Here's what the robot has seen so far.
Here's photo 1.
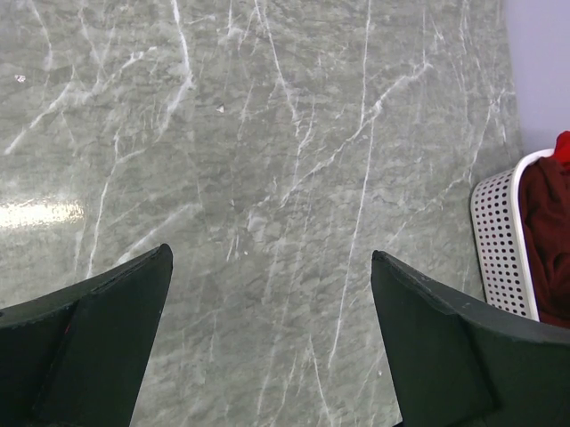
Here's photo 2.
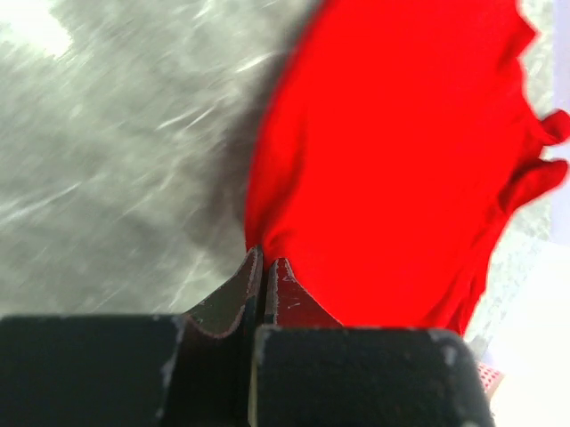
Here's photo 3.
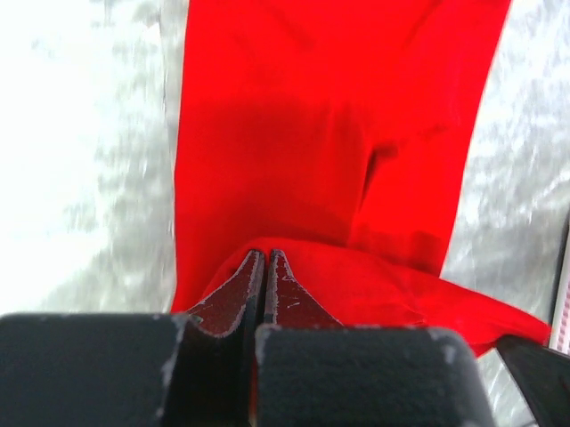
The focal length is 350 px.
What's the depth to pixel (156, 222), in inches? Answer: 7.6
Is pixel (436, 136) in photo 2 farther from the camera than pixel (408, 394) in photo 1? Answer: yes
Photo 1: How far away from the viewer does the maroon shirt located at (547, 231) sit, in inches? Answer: 19.5
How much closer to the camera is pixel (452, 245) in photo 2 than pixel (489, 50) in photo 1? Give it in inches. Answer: 8.8
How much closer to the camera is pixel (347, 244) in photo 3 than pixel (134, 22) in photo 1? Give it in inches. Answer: 4.2
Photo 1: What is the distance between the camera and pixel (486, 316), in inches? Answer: 3.2
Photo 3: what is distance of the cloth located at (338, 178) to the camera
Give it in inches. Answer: 8.7
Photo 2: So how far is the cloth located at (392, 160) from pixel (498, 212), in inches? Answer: 10.5
